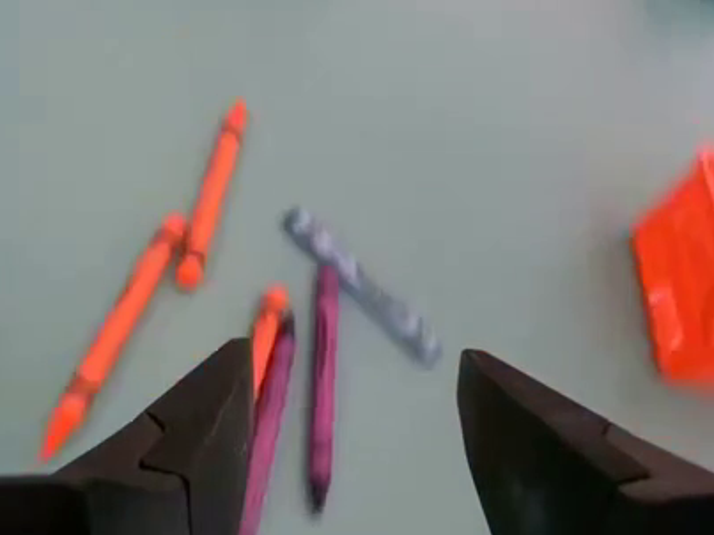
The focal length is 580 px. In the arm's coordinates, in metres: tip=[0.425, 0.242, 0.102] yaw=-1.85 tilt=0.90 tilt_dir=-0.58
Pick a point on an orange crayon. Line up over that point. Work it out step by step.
Orange crayon: pixel (222, 165)
Spot straight below the gripper: (241, 459)
Error right in the image ≈ -0.017 m
Error up in the image ≈ 0.113 m
Image right, in the arm's axes = (cos(yaw), sin(yaw)) = (cos(-1.85), sin(-1.85)) = (-0.276, -0.961)
Image up, in the arm's axes = (-sin(yaw), cos(yaw)) = (0.961, -0.276)
Move = error right · image right + error up · image up = -0.017 · (-0.276, -0.961) + 0.113 · (0.961, -0.276) = (0.113, -0.015) m
Goal = tip + move = (0.425, 0.242) + (0.113, -0.015) = (0.538, 0.227) m
Length of the move = √(0.113² + (-0.015)²) = 0.114 m
Lined up already (within 0.02 m)? 0.114 ≥ 0.02, so no
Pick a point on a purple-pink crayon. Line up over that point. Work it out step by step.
Purple-pink crayon: pixel (325, 369)
Spot straight below the gripper: (241, 459)
Error right in the image ≈ 0.028 m
Error up in the image ≈ 0.033 m
Image right, in the arm's axes = (cos(yaw), sin(yaw)) = (cos(-1.85), sin(-1.85)) = (-0.276, -0.961)
Image up, in the arm's axes = (-sin(yaw), cos(yaw)) = (0.961, -0.276)
Move = error right · image right + error up · image up = 0.028 · (-0.276, -0.961) + 0.033 · (0.961, -0.276) = (0.024, -0.036) m
Goal = tip + move = (0.425, 0.242) + (0.024, -0.036) = (0.449, 0.206) m
Length of the move = √(0.024² + (-0.036)²) = 0.043 m
Lined up already (within 0.02 m)? 0.043 ≥ 0.02, so no
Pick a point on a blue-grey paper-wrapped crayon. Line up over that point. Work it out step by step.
Blue-grey paper-wrapped crayon: pixel (406, 326)
Spot straight below the gripper: (241, 459)
Error right in the image ≈ 0.067 m
Error up in the image ≈ 0.058 m
Image right, in the arm's axes = (cos(yaw), sin(yaw)) = (cos(-1.85), sin(-1.85)) = (-0.276, -0.961)
Image up, in the arm's axes = (-sin(yaw), cos(yaw)) = (0.961, -0.276)
Move = error right · image right + error up · image up = 0.067 · (-0.276, -0.961) + 0.058 · (0.961, -0.276) = (0.037, -0.080) m
Goal = tip + move = (0.425, 0.242) + (0.037, -0.080) = (0.462, 0.162) m
Length of the move = √(0.037² + (-0.080)²) = 0.088 m
Lined up already (within 0.02 m)? 0.088 ≥ 0.02, so no
